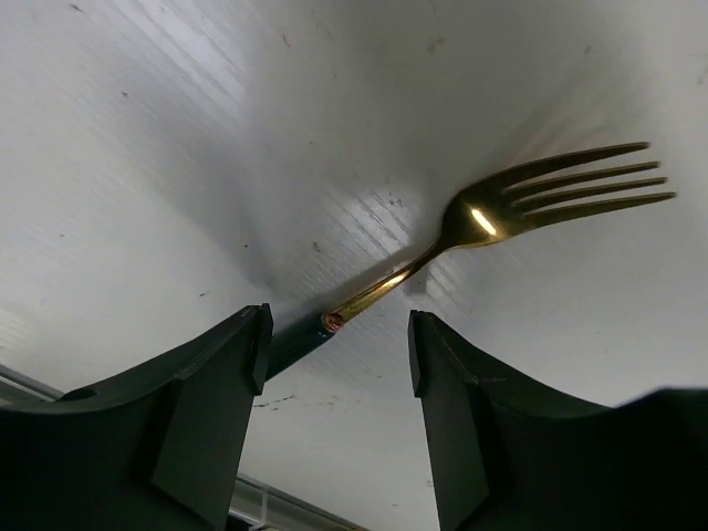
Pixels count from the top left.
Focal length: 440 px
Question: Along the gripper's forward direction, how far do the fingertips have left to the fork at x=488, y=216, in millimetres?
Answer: 13mm

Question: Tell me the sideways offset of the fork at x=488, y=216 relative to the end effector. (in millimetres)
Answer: 46mm to the right

